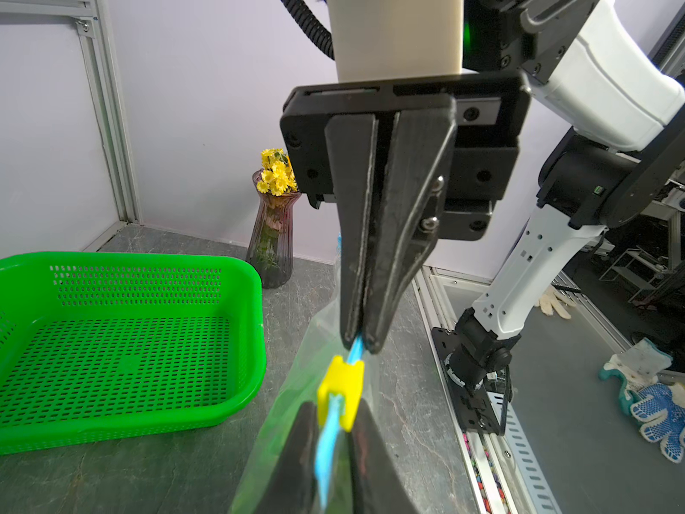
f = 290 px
**Question:** From this vantage point, how far off is the surface at 32,140?
**Answer:** about 17.2 in

**Question:** How far back from the lens is the surface at 475,430?
**Answer:** about 19.0 in

**Question:** How far from the camera would you say the flower vase located at 270,240 is?
**Answer:** about 22.1 in

**Question:** What distance is there between the surface at 332,152 and the flower vase located at 270,240?
**Answer:** about 19.0 in

**Question:** Need the closer of the surface at 254,384 and the surface at 567,365 to the camera.
**Answer:** the surface at 254,384

**Question:** Say which is more distant from the camera: the surface at 8,327 or the surface at 85,475.
**Answer:** the surface at 8,327

**Question:** Can you estimate how far the surface at 85,475 is from the surface at 567,365?
**Answer:** about 33.8 in

